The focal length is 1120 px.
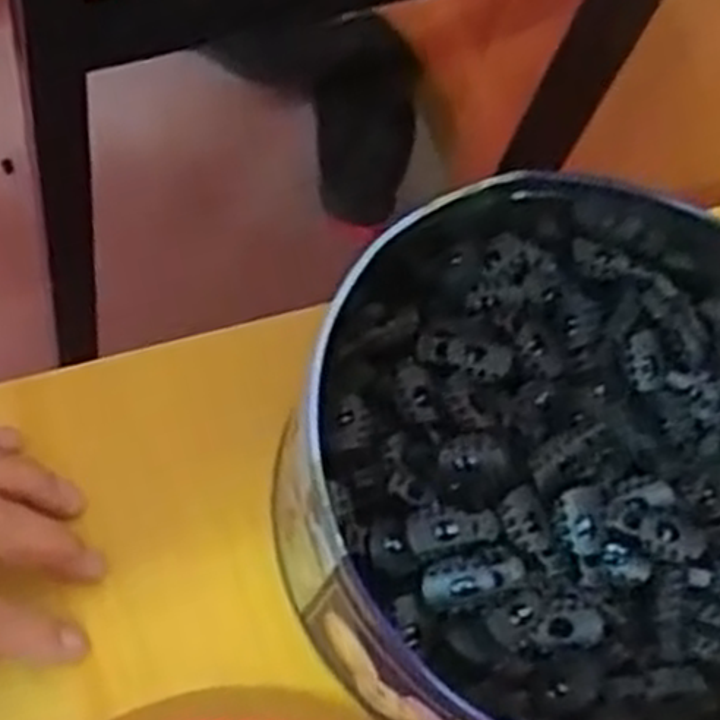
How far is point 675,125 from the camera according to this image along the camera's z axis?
77.0 centimetres

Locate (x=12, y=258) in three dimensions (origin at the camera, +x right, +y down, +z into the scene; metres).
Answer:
(-0.346, -0.102, 1.084)

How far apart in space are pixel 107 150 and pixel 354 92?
0.27 m

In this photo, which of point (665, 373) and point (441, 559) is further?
point (665, 373)

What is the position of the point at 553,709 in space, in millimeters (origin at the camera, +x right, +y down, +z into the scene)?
(59, 109, 356)

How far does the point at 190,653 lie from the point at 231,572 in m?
0.03

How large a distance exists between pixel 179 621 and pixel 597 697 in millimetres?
145

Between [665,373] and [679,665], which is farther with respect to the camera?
[665,373]

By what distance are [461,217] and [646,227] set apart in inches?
2.73

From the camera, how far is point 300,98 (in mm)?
1172

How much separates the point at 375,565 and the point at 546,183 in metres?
0.15

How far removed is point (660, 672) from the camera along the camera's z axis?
0.36 m

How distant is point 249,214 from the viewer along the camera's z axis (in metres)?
1.25

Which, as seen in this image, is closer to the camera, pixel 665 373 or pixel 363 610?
pixel 363 610

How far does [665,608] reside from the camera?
1.203 feet

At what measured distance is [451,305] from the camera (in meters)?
0.40

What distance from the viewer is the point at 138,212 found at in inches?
48.74

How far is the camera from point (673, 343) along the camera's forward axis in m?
0.42

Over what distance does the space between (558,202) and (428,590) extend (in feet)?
0.53

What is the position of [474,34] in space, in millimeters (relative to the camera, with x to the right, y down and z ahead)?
(95, -281, 1020)

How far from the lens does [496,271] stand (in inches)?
16.37
